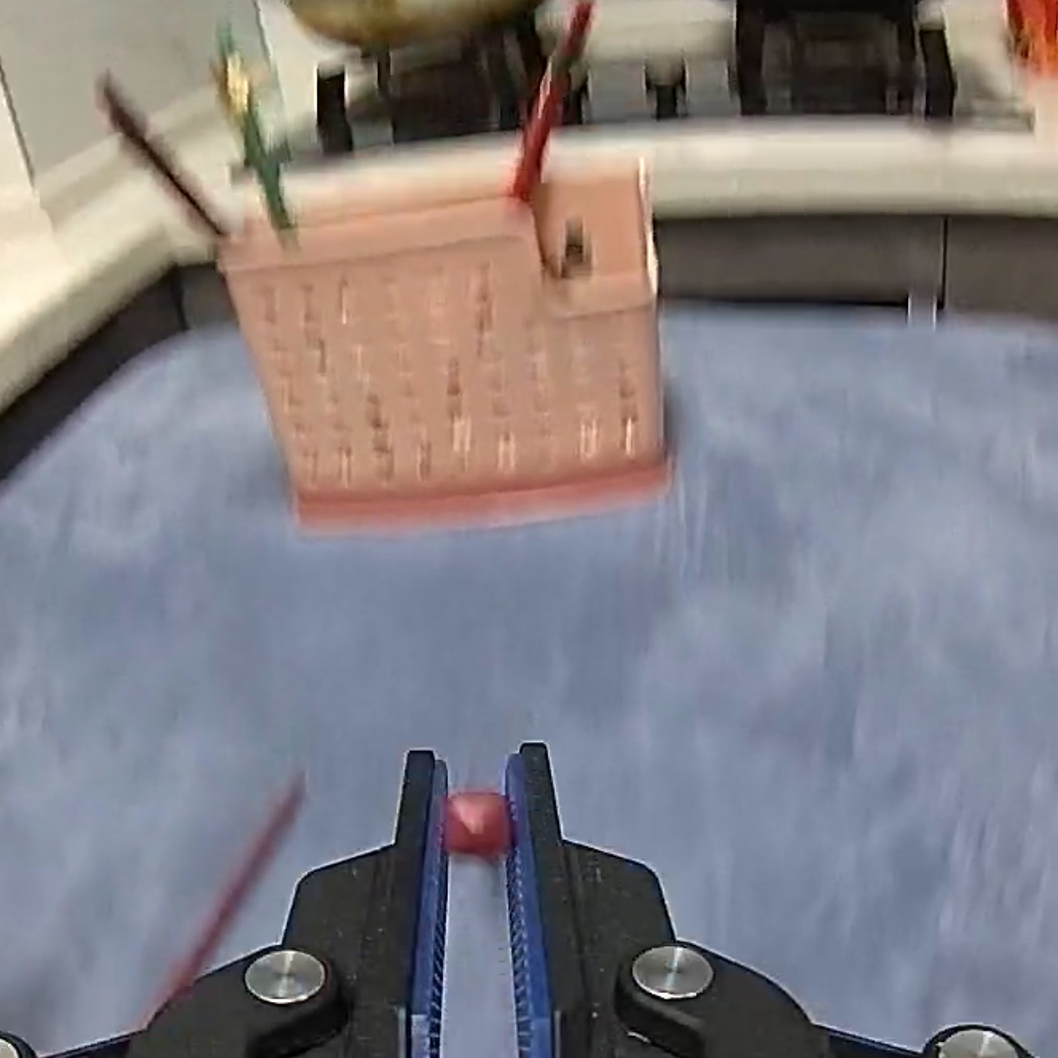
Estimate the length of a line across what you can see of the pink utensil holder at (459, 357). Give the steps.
Real size ≈ 18.0 cm
Edges: (261, 380), (657, 330)
Size in pixels = √((657 - 261)² + (380 - 330)²) = 399 px
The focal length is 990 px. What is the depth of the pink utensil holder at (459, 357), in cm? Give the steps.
Depth = focal length × real size / size in pixels = 990 × 18.0 / 399 = 44.7 cm
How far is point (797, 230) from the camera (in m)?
0.740
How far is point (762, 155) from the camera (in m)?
0.708
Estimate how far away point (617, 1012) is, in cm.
7.8
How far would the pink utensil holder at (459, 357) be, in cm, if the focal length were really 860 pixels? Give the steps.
Depth = focal length × real size / size in pixels = 860 × 18.0 / 399 = 38.8 cm
